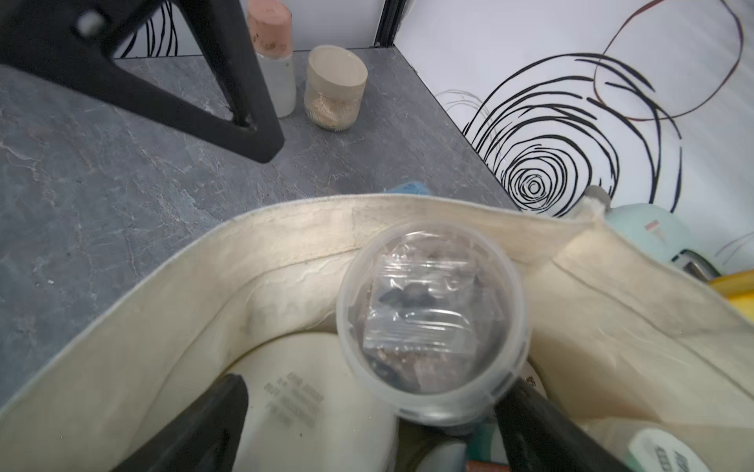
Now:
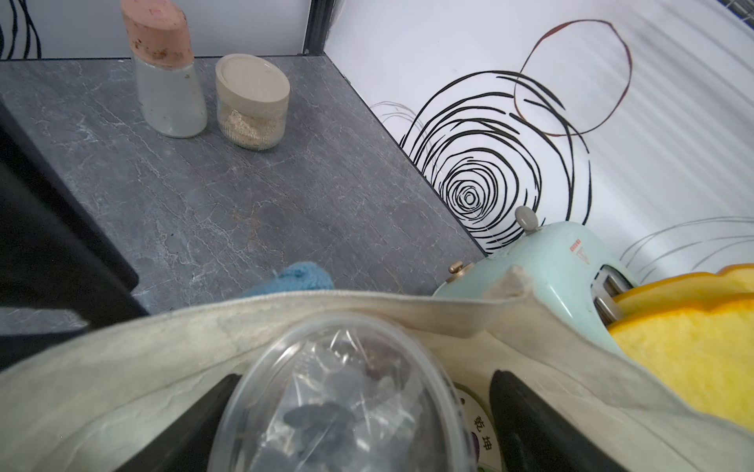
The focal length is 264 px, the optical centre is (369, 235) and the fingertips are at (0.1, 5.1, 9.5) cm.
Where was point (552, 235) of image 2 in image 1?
[626, 213]
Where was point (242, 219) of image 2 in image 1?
[320, 188]
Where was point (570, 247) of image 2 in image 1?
[646, 225]
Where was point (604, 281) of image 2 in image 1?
[684, 266]
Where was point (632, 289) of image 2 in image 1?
[717, 277]
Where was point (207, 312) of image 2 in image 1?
[350, 200]
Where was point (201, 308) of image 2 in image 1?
[346, 196]
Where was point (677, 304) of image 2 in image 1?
out of view
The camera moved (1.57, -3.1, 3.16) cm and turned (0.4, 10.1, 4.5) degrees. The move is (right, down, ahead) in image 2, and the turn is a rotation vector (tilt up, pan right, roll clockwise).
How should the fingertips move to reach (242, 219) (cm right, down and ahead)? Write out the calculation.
Match in image 1: (320, 188)
Lens distortion: small, but non-square pixels can throw off triangulation
Depth by eye ≈ 29.9 cm
Right of the camera ≈ -14.5 cm
Down from the camera ≈ -1.7 cm
Offset = (right, down, depth) - fingertips = (-14.5, -1.7, 29.9) - (0.1, 5.1, 9.5) = (-14.6, -6.8, 20.4) cm
Between the fingers? no
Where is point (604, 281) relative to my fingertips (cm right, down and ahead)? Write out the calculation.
Match in image 1: (684, 266)
Lens distortion: small
With the camera's turn undone = (684, 266) rotated by (-0.4, -10.1, -4.5) degrees = (591, 244)
Shift in y = 244 - 281 = -37 px
Pixels from centre = 244 - 235 = 9 px
Depth = (focal length × move down - pixels from centre × move ahead) / shift = (264 × (-3.1) - 9 × 3.16) / (-37) = (-818.4 - 28.44) / (-37) = -846.84 / (-37) = 22.9 cm
Right of the camera ≈ 20.4 cm
Down from the camera ≈ 3.8 cm
Offset = (right, down, depth) - fingertips = (20.4, 3.8, 22.9) - (0.1, 5.1, 9.5) = (20.3, -1.3, 13.4) cm
Between the fingers? no
